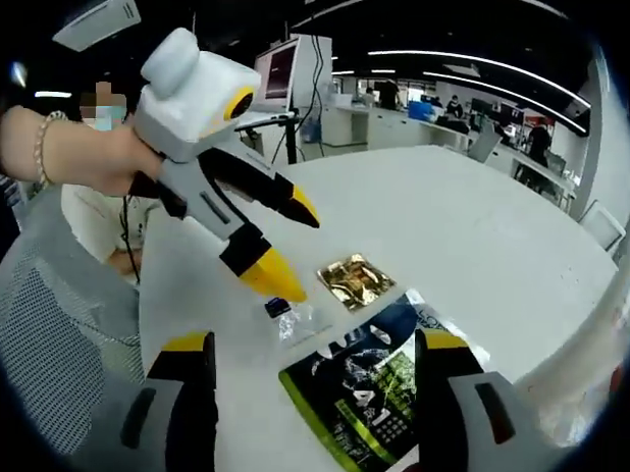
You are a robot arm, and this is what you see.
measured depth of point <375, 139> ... 267 cm
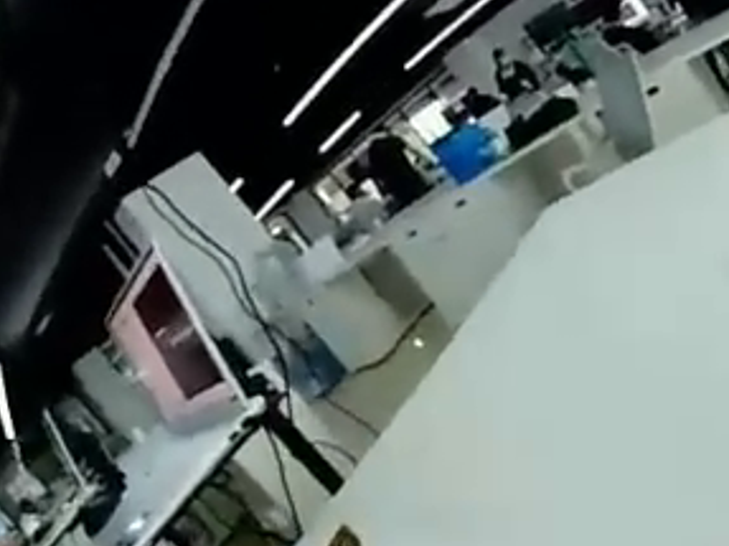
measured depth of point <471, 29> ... 521 cm
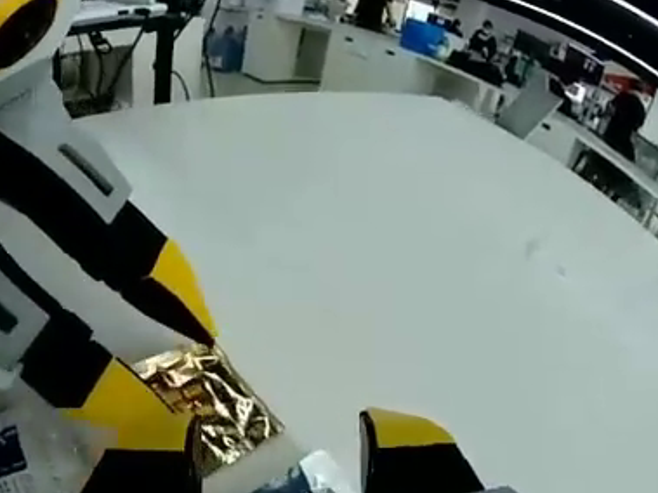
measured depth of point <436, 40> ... 218 cm
